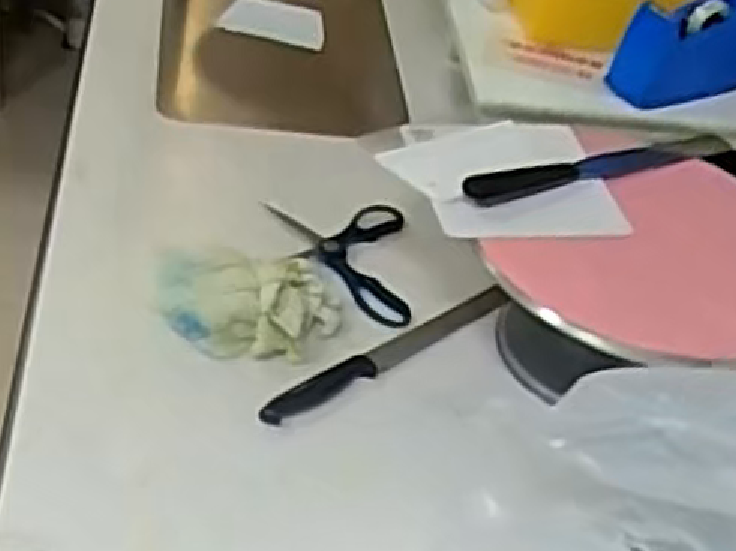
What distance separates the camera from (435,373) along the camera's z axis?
988 millimetres

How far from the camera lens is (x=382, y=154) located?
96.7 cm

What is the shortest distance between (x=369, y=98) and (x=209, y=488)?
2.287 ft

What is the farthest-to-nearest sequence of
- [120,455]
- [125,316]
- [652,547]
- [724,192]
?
[724,192], [125,316], [120,455], [652,547]

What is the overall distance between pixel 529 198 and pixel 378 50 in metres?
0.52

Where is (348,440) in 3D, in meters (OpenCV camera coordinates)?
(-0.016, 0.136, 0.903)

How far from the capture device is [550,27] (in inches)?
46.78

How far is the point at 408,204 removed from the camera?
1.17 metres

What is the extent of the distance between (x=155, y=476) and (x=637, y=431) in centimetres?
38.7

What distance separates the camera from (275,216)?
1124mm

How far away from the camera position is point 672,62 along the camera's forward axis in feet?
3.62

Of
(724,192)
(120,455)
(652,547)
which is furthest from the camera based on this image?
(724,192)

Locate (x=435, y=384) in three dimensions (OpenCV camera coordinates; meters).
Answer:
(0.058, 0.096, 0.975)

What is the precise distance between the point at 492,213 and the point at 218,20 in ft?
2.07

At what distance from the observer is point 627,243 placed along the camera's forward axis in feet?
3.38

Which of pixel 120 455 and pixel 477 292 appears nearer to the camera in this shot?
pixel 120 455

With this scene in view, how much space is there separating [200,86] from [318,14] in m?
0.19

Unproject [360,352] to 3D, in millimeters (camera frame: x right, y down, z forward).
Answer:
(-8, 69, 989)

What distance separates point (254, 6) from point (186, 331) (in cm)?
70.4

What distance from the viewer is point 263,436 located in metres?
0.89

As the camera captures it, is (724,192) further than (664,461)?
Yes

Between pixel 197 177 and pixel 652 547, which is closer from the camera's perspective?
pixel 652 547

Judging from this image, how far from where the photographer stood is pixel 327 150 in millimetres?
1202
